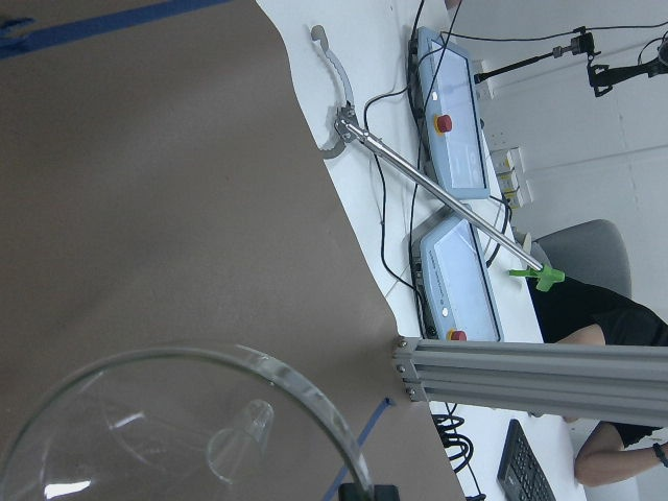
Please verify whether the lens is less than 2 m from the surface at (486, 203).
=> Yes.
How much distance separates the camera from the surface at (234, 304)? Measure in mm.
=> I'd say 354 mm.
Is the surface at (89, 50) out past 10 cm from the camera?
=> Yes.
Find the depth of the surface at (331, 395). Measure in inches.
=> That's 16.8 in.
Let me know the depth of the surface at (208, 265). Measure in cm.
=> Somewhere near 33.9 cm.
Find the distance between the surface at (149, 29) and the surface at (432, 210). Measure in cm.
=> 58.6 cm
